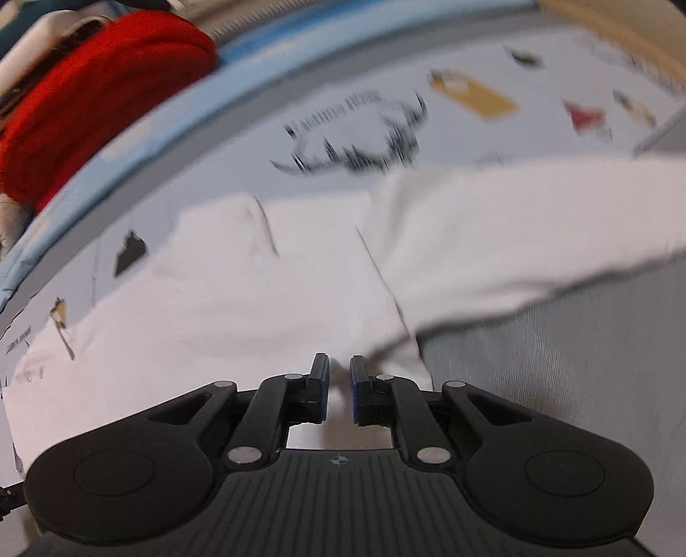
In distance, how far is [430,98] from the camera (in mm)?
314

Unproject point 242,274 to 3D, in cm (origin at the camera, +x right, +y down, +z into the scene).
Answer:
(-7.9, -1.0, 25.3)

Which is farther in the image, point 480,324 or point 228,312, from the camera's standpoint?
point 228,312

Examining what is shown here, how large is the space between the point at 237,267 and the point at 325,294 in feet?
0.28

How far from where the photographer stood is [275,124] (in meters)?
0.36

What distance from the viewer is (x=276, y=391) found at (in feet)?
0.29

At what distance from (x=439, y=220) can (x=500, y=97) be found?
0.698ft

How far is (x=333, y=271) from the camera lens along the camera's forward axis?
9.17 inches

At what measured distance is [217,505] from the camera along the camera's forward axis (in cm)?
4.1

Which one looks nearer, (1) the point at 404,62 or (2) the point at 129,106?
(1) the point at 404,62

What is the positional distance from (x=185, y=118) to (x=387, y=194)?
15.31 inches

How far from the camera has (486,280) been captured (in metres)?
0.20

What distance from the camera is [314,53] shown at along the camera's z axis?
42.6 cm

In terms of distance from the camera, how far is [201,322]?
24.0cm

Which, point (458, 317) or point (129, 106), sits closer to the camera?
point (458, 317)

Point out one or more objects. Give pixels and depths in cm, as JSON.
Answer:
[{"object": "rolled blanket", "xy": [98, 94], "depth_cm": 40.3}]

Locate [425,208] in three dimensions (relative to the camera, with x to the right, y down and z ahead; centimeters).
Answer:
(6.6, -6.1, 23.9)

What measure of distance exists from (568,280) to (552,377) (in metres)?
0.07
